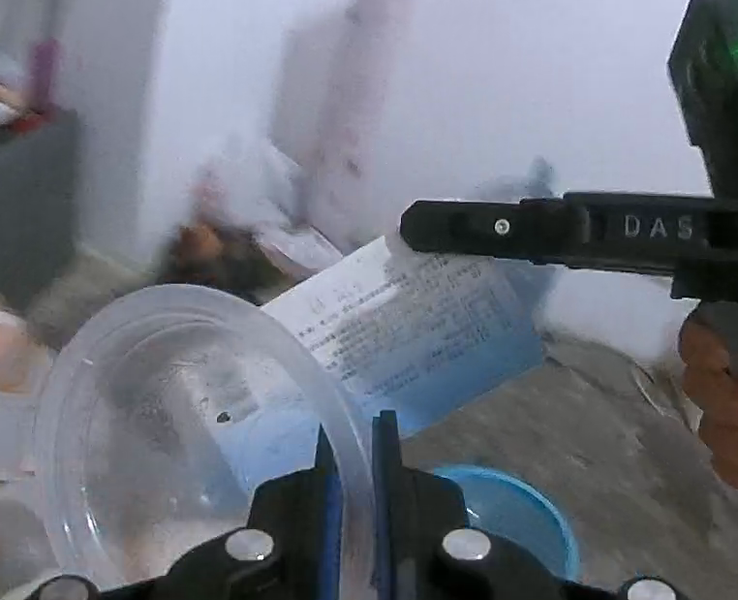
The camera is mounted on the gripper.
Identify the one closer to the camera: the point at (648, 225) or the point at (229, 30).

point at (648, 225)

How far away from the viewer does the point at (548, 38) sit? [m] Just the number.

1.40

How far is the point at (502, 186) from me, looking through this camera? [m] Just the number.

1.56

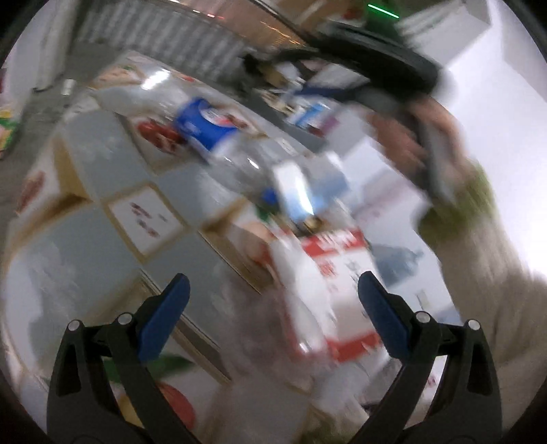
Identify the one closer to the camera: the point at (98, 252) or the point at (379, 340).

point at (98, 252)

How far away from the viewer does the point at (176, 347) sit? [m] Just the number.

0.12

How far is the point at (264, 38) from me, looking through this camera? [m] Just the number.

1.61

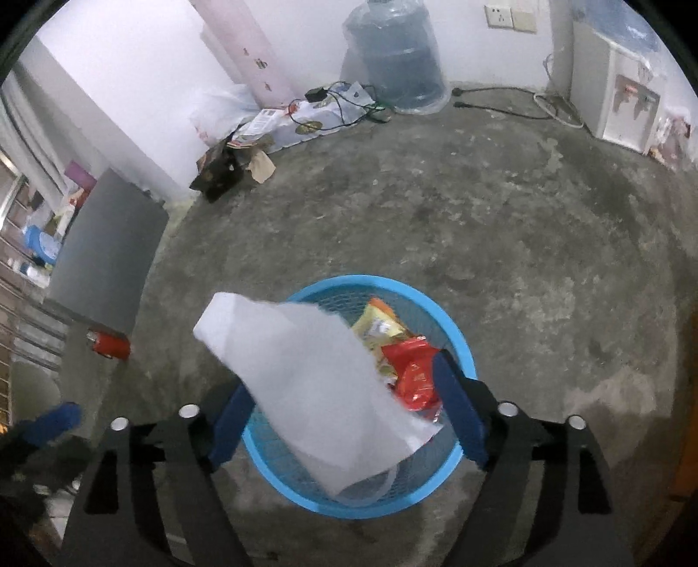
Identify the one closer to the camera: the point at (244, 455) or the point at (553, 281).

point at (553, 281)

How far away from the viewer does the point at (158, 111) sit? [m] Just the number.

0.68

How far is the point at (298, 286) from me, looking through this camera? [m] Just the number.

0.58

